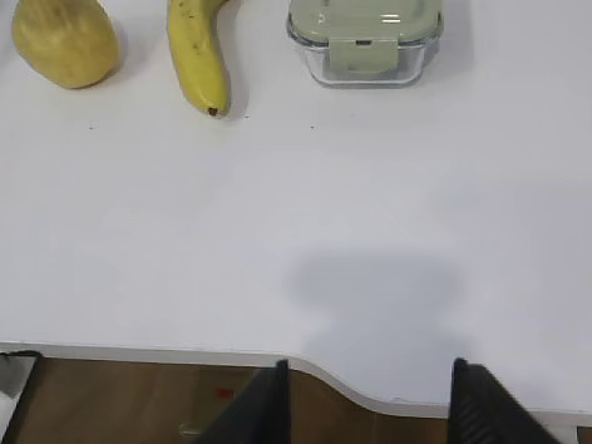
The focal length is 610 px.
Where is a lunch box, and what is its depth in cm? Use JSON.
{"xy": [363, 39], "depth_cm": 40.5}
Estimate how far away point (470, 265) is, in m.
0.368
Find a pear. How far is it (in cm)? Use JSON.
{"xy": [63, 42], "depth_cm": 42.7}
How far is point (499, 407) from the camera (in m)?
0.099
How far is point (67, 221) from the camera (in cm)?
39.5
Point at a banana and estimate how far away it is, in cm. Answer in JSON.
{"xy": [198, 57], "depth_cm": 43.2}
